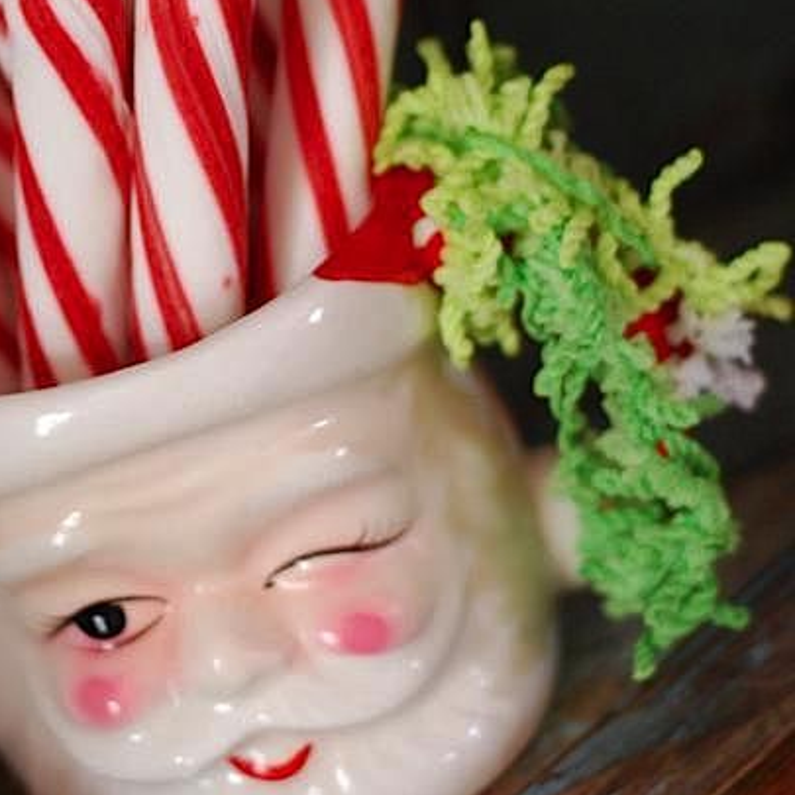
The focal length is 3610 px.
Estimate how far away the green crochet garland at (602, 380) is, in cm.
43.9
